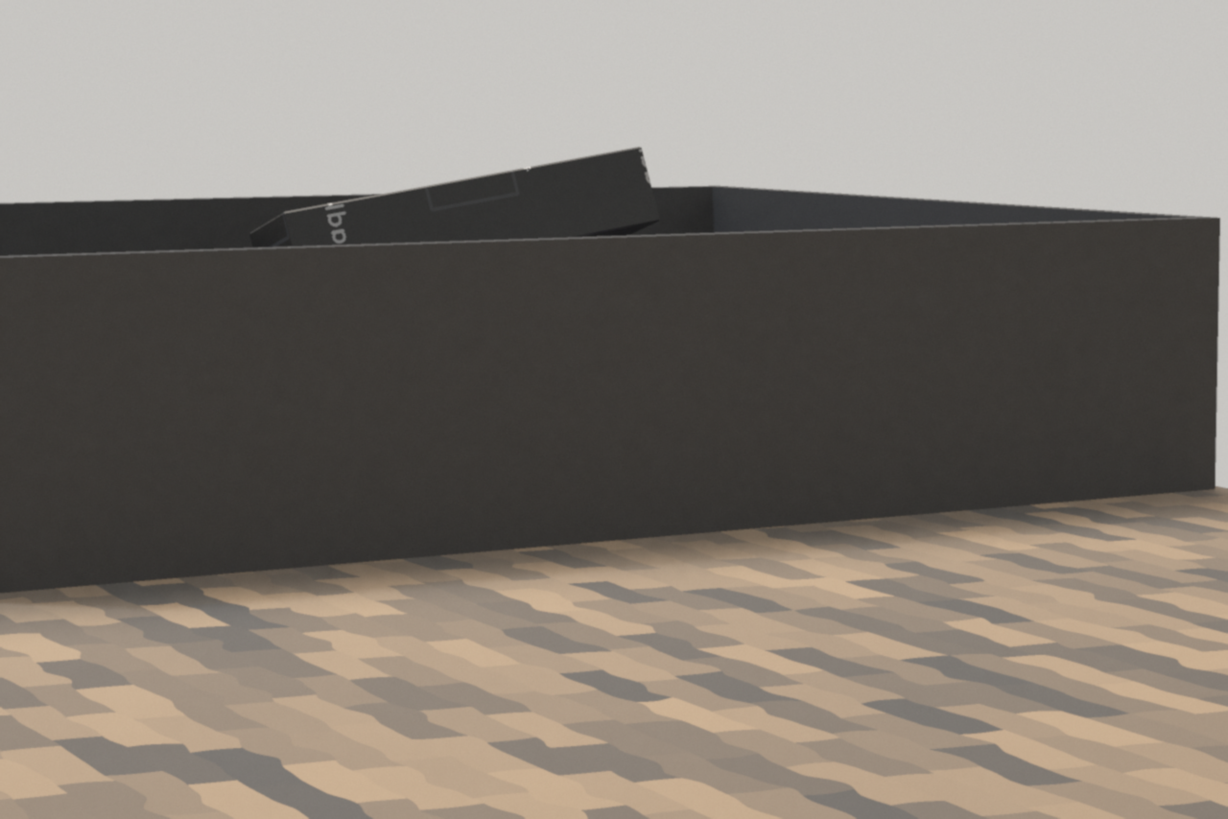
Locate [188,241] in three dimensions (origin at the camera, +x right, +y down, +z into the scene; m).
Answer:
(-0.207, -0.082, 1.718)

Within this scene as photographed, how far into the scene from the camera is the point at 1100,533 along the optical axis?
55.93 inches

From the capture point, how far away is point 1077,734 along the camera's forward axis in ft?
3.31

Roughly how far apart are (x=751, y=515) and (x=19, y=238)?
432 mm

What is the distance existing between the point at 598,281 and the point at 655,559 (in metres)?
0.12

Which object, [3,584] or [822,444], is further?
[822,444]

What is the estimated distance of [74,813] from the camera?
90.3 centimetres

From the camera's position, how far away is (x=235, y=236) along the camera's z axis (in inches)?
68.17

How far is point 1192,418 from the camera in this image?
61.10 inches

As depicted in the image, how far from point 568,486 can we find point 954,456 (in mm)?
189

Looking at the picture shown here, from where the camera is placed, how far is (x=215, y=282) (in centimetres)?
129.7

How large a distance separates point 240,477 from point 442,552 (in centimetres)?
9.2

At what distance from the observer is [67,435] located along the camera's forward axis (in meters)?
1.27

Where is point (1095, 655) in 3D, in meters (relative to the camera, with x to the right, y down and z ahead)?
(0.155, 0.079, 1.138)

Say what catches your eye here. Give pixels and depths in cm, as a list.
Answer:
- box (485, 207): 164.2 cm

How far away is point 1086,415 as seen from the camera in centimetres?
152.0

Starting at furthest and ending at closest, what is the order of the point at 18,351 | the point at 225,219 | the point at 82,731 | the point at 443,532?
the point at 225,219 → the point at 443,532 → the point at 18,351 → the point at 82,731

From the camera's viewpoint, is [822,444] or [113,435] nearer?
[113,435]
